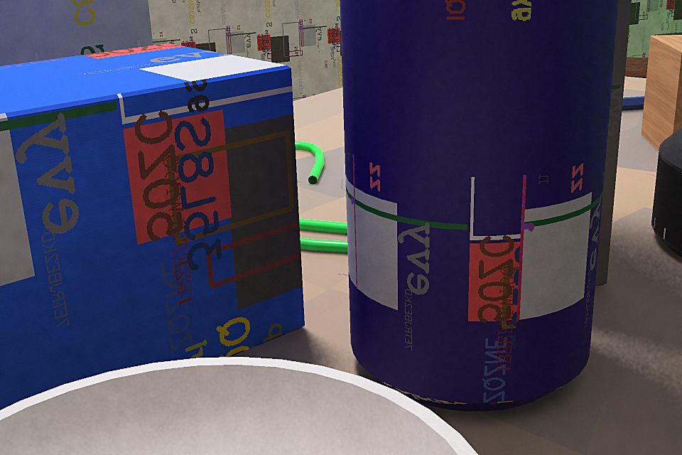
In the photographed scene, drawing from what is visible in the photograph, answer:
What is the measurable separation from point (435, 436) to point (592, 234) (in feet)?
0.236

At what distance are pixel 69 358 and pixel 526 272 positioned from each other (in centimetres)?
10.5

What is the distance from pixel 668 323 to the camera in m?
0.236

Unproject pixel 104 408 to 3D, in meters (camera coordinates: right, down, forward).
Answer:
(-0.045, 0.034, 0.159)

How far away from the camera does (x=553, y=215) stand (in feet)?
0.581

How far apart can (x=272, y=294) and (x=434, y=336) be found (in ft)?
0.191

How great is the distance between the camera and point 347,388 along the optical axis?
6.14 inches

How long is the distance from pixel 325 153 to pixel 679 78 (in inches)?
6.47

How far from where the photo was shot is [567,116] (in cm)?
17.1

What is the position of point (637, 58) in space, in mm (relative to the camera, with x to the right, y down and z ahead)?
(643, -366, 1819)

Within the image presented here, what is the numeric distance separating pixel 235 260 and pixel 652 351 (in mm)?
112

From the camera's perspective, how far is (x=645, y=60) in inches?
70.55

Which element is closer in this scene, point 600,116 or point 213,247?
point 600,116

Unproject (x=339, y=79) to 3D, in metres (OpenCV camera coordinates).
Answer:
(-0.007, -0.601, 3.425)

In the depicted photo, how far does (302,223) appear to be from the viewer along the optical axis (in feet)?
1.021

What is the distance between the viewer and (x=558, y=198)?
176 millimetres

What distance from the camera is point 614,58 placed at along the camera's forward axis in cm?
23.4

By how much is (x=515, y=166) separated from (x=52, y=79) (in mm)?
114

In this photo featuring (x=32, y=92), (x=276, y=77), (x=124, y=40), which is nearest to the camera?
(x=32, y=92)

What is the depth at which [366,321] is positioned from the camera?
20.0 centimetres

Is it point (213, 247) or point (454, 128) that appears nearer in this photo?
point (454, 128)

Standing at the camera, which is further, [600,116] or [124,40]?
[124,40]

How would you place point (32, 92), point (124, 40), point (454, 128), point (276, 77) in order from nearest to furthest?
point (454, 128), point (32, 92), point (276, 77), point (124, 40)
